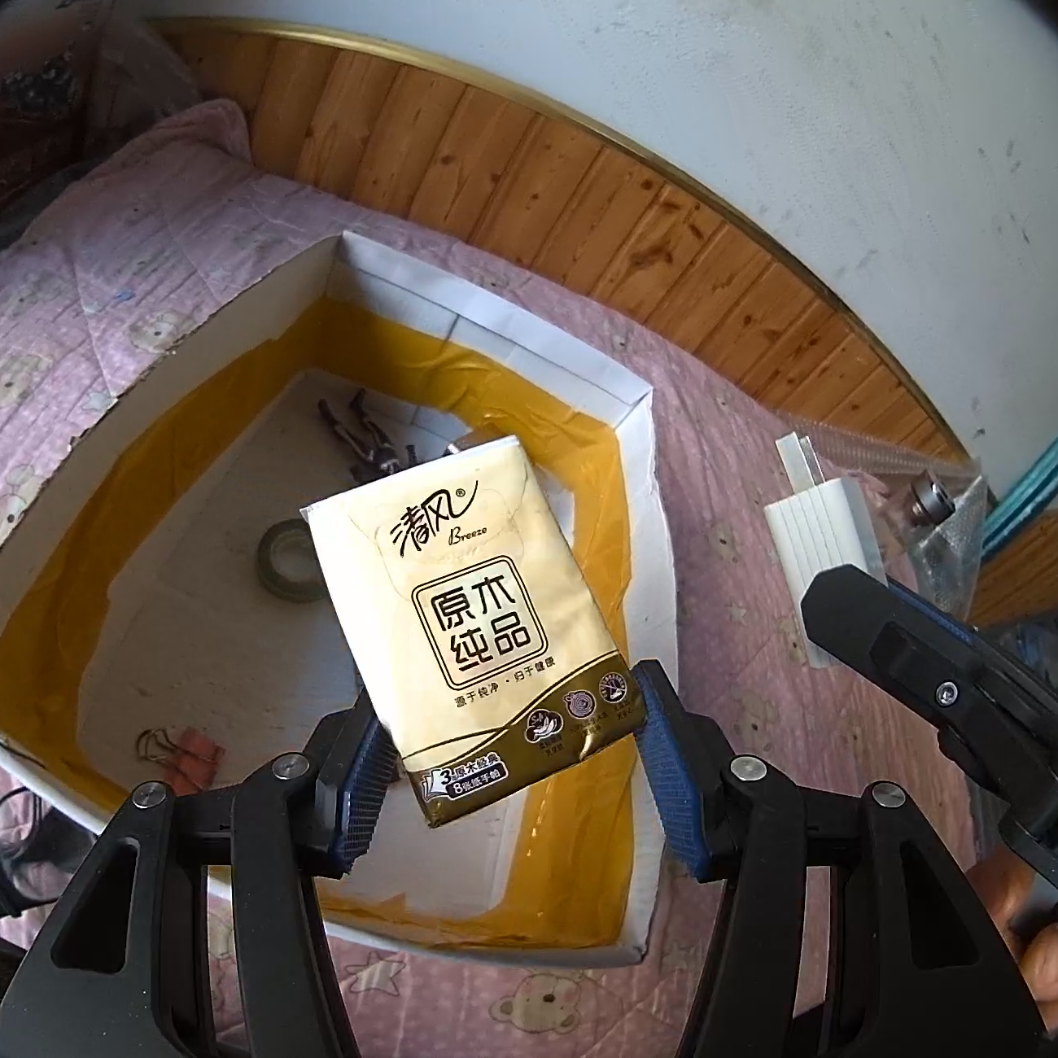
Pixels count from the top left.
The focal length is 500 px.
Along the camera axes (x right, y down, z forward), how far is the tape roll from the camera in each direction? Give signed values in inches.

(-4.9, 0.5, 10.2)

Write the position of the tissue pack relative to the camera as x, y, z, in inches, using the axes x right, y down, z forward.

(-0.3, 0.7, 4.0)

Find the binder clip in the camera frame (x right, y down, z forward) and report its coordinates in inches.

(-5.7, 3.6, 6.8)

